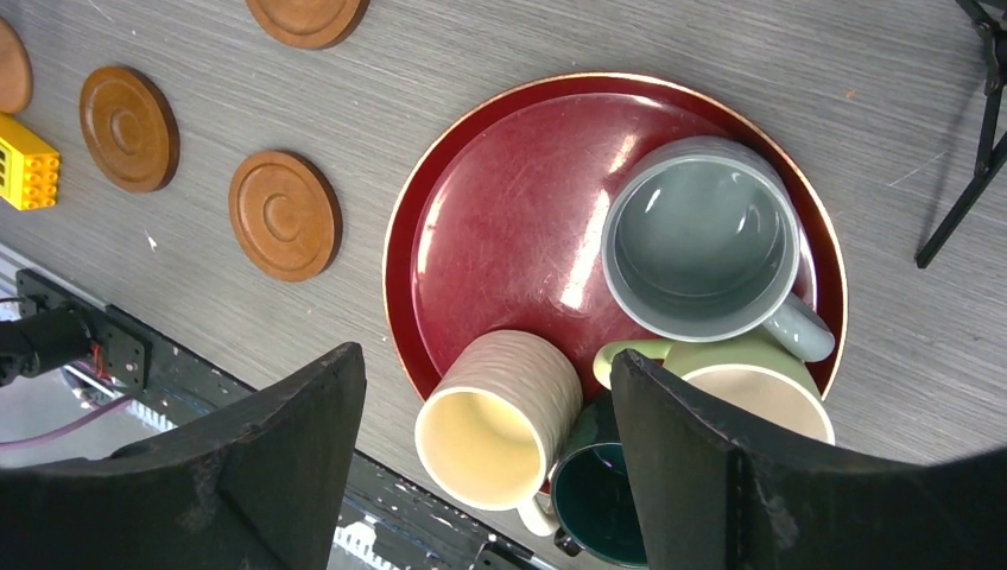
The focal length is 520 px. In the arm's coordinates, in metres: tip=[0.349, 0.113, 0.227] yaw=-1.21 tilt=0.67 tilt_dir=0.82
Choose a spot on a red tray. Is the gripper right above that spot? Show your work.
Red tray: at (512, 184)
Going straight down, the gripper lands at: (598, 233)
Error right in the picture: about -0.061 m
Error up in the picture: about 0.031 m
Picture right, in the arm's axes = (cos(yaw), sin(yaw)) = (cos(-1.21), sin(-1.21)) = (0.353, -0.936)
Picture up, in the arm's axes = (-sin(yaw), cos(yaw)) = (0.936, 0.353)
Move = error right * picture right + error up * picture up = -0.061 * (0.353, -0.936) + 0.031 * (0.936, 0.353) = (0.007, 0.068) m
New position = tip + move = (0.349, 0.113) + (0.007, 0.068) = (0.356, 0.181) m
Distance to move = sqrt(0.007^2 + 0.068^2) = 0.068 m
Lined up (within 0.02 m)? 0.068 >= 0.02, so no
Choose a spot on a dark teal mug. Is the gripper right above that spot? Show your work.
Dark teal mug: at (593, 498)
Going straight down, the gripper lands at: (598, 233)
Error right in the picture: about 0.012 m
Error up in the picture: about -0.175 m
Picture right, in the arm's axes = (cos(yaw), sin(yaw)) = (cos(-1.21), sin(-1.21)) = (0.353, -0.936)
Picture up, in the arm's axes = (-sin(yaw), cos(yaw)) = (0.936, 0.353)
Move = error right * picture right + error up * picture up = 0.012 * (0.353, -0.936) + (-0.175) * (0.936, 0.353) = (-0.160, -0.073) m
New position = tip + move = (0.349, 0.113) + (-0.160, -0.073) = (0.189, 0.040) m
Distance to move = sqrt((-0.160)^2 + (-0.073)^2) = 0.176 m
Lined up (within 0.02 m)? 0.176 >= 0.02, so no
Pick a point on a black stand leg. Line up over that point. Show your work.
Black stand leg: at (990, 154)
Going straight down, the gripper lands at: (598, 233)
Error right in the picture: about 0.183 m
Error up in the picture: about 0.054 m
Picture right, in the arm's axes = (cos(yaw), sin(yaw)) = (cos(-1.21), sin(-1.21)) = (0.353, -0.936)
Picture up, in the arm's axes = (-sin(yaw), cos(yaw)) = (0.936, 0.353)
Move = error right * picture right + error up * picture up = 0.183 * (0.353, -0.936) + 0.054 * (0.936, 0.353) = (0.115, -0.152) m
New position = tip + move = (0.349, 0.113) + (0.115, -0.152) = (0.464, -0.039) m
Distance to move = sqrt(0.115^2 + (-0.152)^2) = 0.191 m
Lined up to begin with (within 0.02 m)? 0.191 >= 0.02, so no
